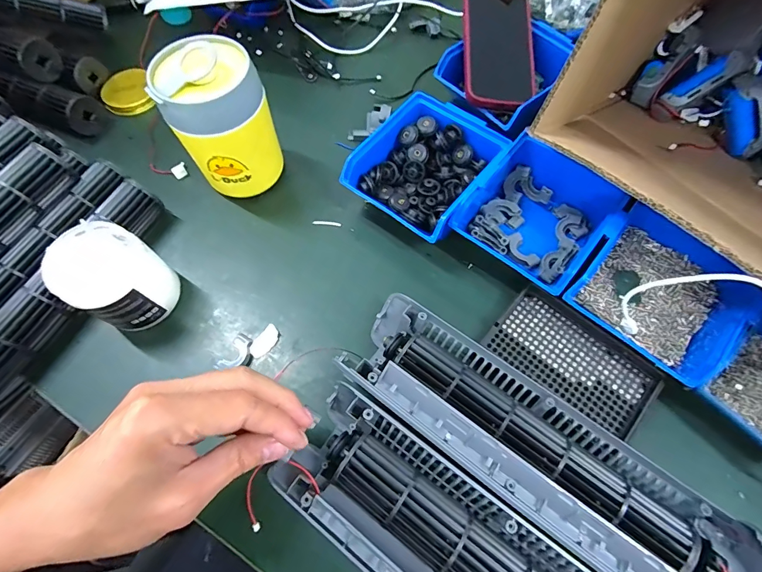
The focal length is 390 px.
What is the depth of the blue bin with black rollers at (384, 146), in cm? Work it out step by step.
Opposite edges: (344, 162), (448, 232)
True span ≈ 13.1 cm
Span in the image = √((448 − 344)² + (232 − 162)²) = 125 px
Distance from the camera = focal length × true span / span in the image = 390 × 13.1 / 125 = 40.9 cm
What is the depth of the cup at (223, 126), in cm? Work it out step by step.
Opposite edges: (175, 41), (268, 190)
True span ≈ 17.7 cm
Span in the image = √((268 − 175)² + (190 − 41)²) = 176 px
Distance from the camera = focal length × true span / span in the image = 390 × 17.7 / 176 = 39.2 cm
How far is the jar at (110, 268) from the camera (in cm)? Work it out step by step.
Opposite edges: (50, 244), (175, 306)
True span ≈ 12.7 cm
Span in the image = √((175 − 50)² + (306 − 244)²) = 140 px
Distance from the camera = focal length × true span / span in the image = 390 × 12.7 / 140 = 35.4 cm
